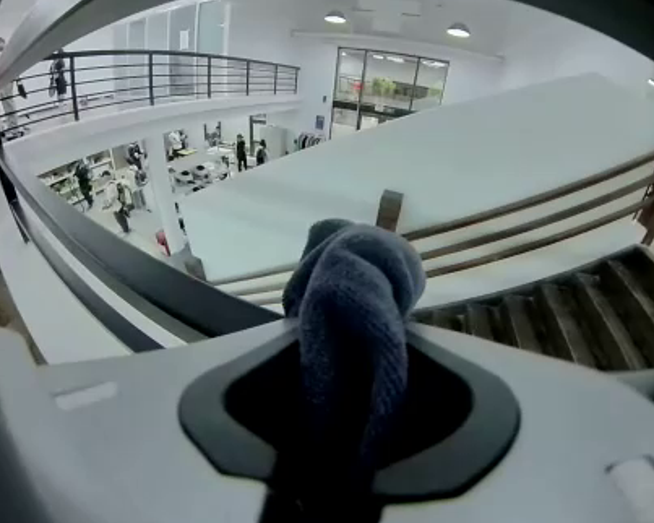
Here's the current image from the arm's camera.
Query: What's the camera depth reading for point (253, 278)?
(A) 1.59 meters
(B) 2.46 meters
Result: (B) 2.46 meters
Query: What's the camera depth reading for point (271, 12)?
(A) 4.01 meters
(B) 2.00 meters
(C) 2.83 meters
(D) 1.41 meters
Result: (A) 4.01 meters
Query: What's the camera depth reading for point (205, 70)?
(A) 1.65 meters
(B) 3.73 meters
(C) 2.48 meters
(D) 1.10 meters
Result: (B) 3.73 meters
Query: What's the camera depth reading for point (547, 127)?
(A) 0.92 meters
(B) 0.33 meters
(C) 0.55 meters
Result: (A) 0.92 meters
